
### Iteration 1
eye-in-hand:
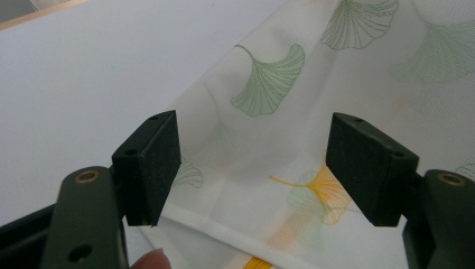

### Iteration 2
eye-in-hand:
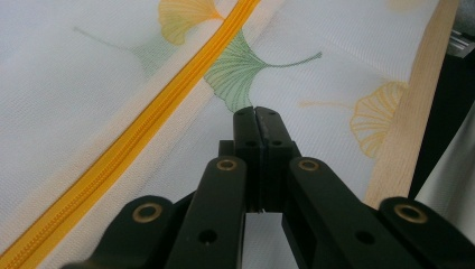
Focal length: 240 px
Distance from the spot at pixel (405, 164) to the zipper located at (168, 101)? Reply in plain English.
Roughly 14.8 cm.

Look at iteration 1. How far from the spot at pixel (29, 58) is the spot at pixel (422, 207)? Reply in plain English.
About 38.1 cm.

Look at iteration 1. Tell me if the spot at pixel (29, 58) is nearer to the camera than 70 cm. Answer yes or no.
yes

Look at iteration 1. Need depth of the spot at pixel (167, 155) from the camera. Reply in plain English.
9.3 cm, roughly.

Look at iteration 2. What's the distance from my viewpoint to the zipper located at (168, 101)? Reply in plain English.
Around 14.8 cm.

